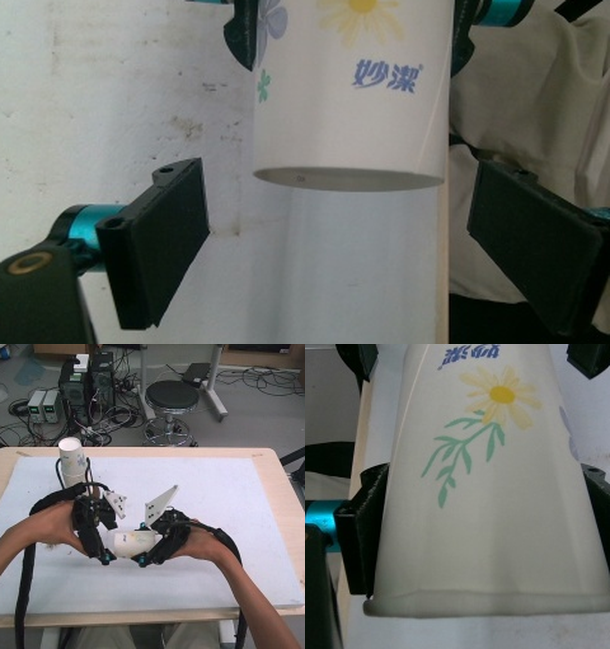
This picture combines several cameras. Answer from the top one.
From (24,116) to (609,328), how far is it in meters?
0.59

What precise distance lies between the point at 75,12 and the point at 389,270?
0.27 m

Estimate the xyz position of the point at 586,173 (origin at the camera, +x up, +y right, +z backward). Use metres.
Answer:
(-0.002, 0.308, -0.347)

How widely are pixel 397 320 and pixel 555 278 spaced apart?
0.564ft

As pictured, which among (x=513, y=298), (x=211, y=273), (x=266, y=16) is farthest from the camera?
(x=513, y=298)

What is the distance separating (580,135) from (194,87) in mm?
395

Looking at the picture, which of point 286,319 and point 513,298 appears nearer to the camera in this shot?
point 286,319

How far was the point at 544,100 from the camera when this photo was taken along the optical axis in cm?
36.0

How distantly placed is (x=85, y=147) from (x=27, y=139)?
3.5 centimetres

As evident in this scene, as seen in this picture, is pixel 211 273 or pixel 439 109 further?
pixel 211 273

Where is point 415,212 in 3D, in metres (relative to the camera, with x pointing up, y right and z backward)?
(-0.029, 0.078, -0.228)

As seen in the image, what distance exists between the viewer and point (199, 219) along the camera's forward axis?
0.329ft

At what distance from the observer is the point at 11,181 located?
20.2cm

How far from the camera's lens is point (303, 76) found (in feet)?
0.25

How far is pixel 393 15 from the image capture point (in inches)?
2.86

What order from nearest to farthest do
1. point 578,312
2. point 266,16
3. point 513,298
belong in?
point 578,312
point 266,16
point 513,298

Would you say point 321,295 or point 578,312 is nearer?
point 578,312

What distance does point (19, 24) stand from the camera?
0.21m

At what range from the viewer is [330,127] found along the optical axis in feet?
0.24

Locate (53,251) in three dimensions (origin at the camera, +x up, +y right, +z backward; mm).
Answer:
(-15, -48, -62)

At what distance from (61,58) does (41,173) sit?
2.95 inches

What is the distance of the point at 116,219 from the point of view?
6.8cm

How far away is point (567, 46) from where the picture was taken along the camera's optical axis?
1.136 feet
